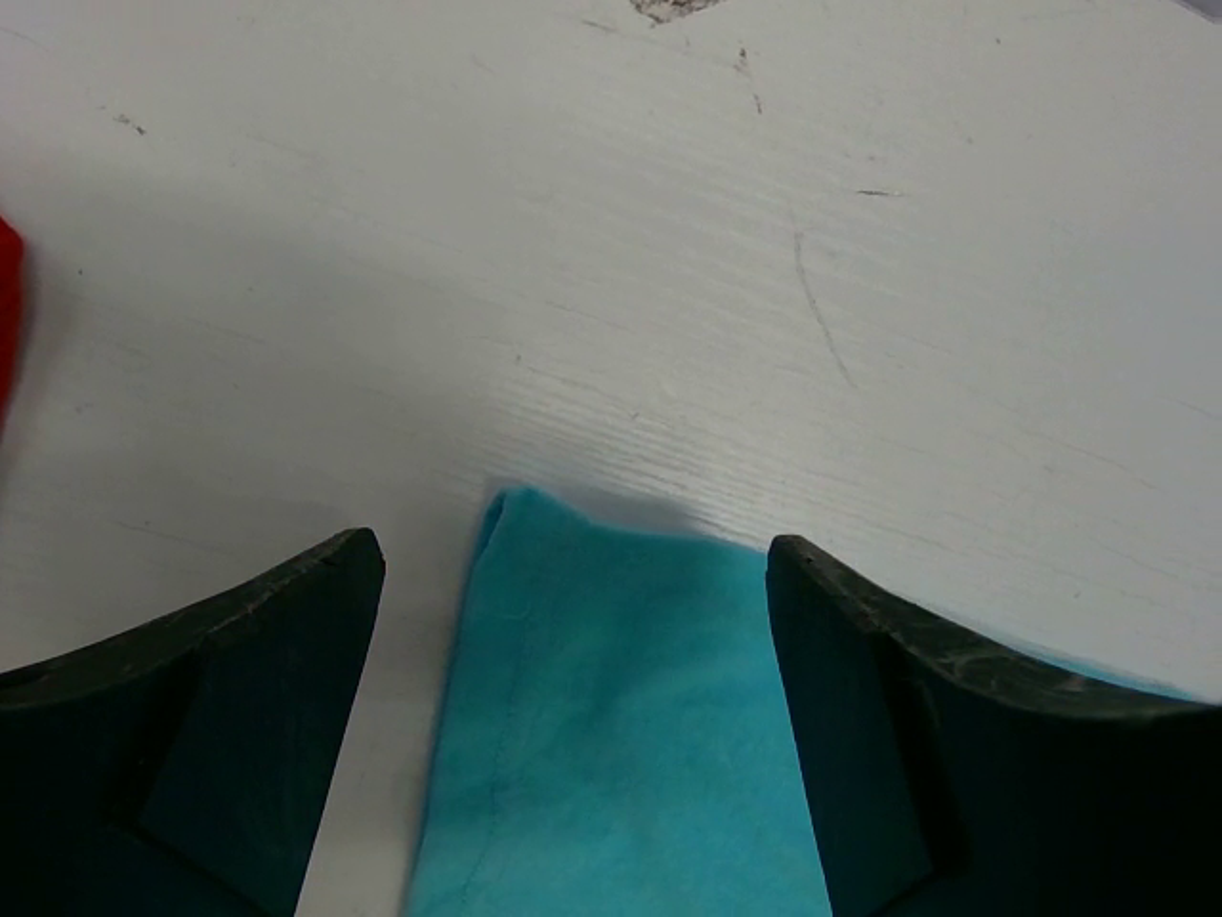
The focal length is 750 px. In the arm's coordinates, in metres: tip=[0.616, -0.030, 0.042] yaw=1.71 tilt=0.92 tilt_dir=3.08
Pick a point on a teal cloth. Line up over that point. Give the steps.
Teal cloth: pixel (617, 774)
Where the gripper would land: (552, 542)
Gap right in the image ≈ 0.017 m
Gap up in the image ≈ -0.054 m
Image right, in the arm's axes = (cos(yaw), sin(yaw)) = (cos(1.71), sin(1.71)) = (-0.139, 0.990)
Image up, in the arm's axes = (-sin(yaw), cos(yaw)) = (-0.990, -0.139)
Move = gap right × image right + gap up × image up = 0.017 × (-0.139, 0.990) + (-0.054) × (-0.990, -0.139) = (0.051, 0.024) m
New position = tip + move = (0.616, -0.030) + (0.051, 0.024) = (0.667, -0.006) m
Distance to move = √(0.051² + 0.024²) = 0.056 m
Lined up already (within 0.02 m)? 0.056 ≥ 0.02, so no
